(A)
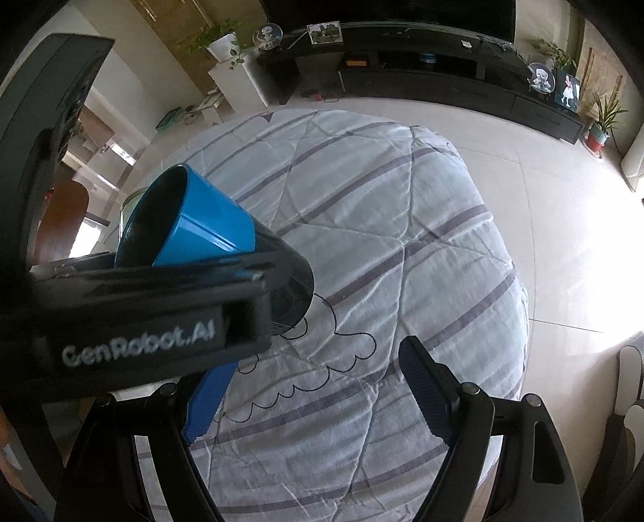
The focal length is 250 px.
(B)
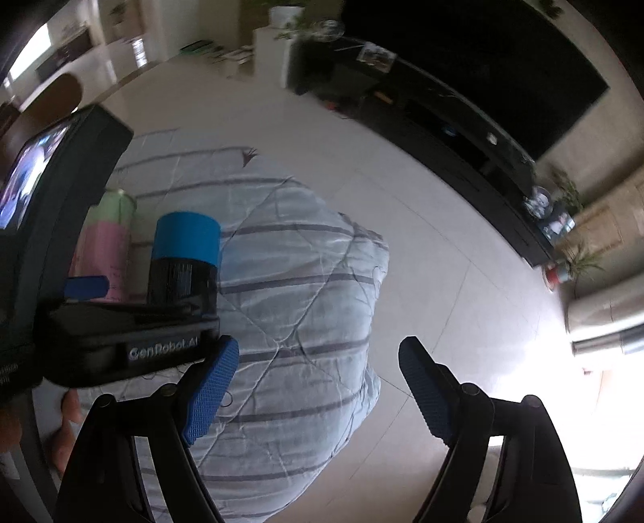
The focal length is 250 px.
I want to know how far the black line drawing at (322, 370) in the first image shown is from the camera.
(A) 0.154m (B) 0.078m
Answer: A
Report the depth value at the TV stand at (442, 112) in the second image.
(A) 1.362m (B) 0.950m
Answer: B
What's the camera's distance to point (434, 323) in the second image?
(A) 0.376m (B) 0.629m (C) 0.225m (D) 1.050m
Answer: D
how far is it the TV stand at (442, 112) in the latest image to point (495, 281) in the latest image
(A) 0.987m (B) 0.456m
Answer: A
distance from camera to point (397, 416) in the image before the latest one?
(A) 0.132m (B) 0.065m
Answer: A
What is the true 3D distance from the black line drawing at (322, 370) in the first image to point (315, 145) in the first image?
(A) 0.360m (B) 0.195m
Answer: B
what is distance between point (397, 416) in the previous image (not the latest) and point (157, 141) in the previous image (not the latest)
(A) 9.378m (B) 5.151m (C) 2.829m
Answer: C
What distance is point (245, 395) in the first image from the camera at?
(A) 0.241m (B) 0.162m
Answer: B
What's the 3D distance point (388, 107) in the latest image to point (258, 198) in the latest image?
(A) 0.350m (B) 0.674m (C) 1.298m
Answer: C
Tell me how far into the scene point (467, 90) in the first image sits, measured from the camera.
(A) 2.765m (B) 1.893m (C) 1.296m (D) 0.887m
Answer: D
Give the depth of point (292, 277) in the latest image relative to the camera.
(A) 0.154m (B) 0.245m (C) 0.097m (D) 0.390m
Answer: B
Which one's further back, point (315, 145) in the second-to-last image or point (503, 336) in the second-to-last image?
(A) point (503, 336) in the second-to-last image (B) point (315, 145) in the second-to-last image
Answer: B
